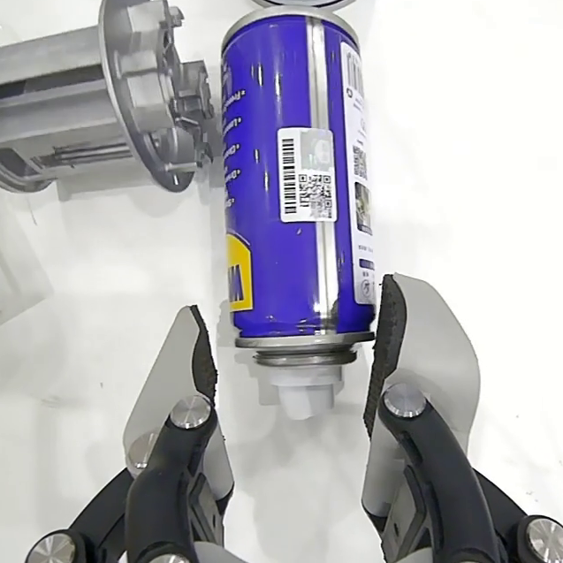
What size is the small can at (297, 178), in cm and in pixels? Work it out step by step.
True size: about 11.2 cm
Opposite edges: (290, 7), (308, 416)
Apparent size = sqrt((308 - 290)^2 + (416 - 7)^2) = 409 px
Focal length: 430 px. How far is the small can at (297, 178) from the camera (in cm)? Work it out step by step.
Distance = focal length * true size / apparent size = 430 * 11.2 / 409 = 11.8 cm
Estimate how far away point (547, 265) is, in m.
0.16
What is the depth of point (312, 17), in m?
0.11
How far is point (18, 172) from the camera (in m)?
0.13
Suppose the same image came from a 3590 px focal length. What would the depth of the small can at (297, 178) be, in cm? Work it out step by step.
Distance = focal length * true size / apparent size = 3590 * 11.2 / 409 = 98.3 cm
